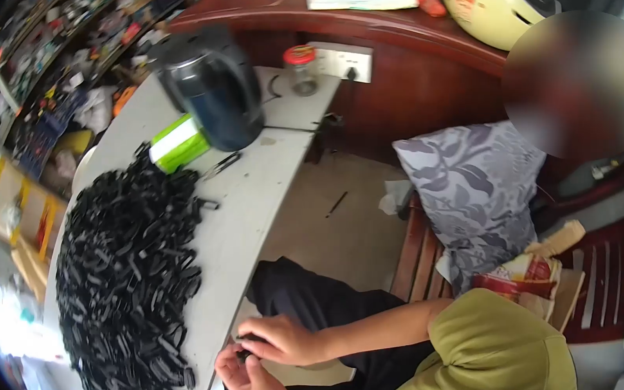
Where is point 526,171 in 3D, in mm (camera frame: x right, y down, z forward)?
(426, -40, 336)

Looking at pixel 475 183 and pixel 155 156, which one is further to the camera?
pixel 155 156

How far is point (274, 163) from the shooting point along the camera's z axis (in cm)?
48.7

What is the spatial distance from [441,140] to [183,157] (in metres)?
0.539

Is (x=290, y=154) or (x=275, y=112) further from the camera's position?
(x=275, y=112)

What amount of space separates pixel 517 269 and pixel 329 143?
3.060ft

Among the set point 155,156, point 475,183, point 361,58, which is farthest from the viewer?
point 361,58

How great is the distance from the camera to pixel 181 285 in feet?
1.244

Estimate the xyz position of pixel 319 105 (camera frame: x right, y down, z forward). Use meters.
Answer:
(0.016, -0.210, 0.541)

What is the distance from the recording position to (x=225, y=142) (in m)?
0.501

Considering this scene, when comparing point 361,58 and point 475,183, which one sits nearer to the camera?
point 475,183

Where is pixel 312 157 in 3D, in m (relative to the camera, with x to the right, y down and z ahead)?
(0.004, -0.172, 1.108)

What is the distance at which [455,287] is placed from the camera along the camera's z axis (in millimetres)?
536

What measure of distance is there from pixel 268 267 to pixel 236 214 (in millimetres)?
127

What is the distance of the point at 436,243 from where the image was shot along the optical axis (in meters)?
0.604

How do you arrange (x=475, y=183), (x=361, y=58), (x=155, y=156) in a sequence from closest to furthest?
1. (x=475, y=183)
2. (x=155, y=156)
3. (x=361, y=58)

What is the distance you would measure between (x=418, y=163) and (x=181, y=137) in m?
0.490

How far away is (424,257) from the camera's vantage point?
23.59 inches

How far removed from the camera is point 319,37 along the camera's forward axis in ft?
1.696

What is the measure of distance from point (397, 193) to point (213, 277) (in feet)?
2.746

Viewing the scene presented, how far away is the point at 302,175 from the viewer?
1.089 meters

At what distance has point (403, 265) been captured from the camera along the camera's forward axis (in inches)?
23.77

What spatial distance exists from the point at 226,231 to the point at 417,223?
1.642ft
